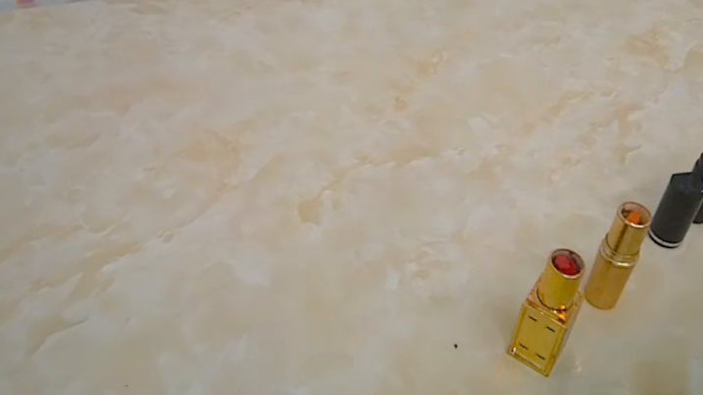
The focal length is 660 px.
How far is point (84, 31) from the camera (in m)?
0.480
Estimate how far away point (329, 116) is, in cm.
44.6
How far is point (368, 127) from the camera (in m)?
0.442
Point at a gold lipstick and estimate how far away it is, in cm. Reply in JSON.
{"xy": [619, 253], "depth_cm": 33.2}
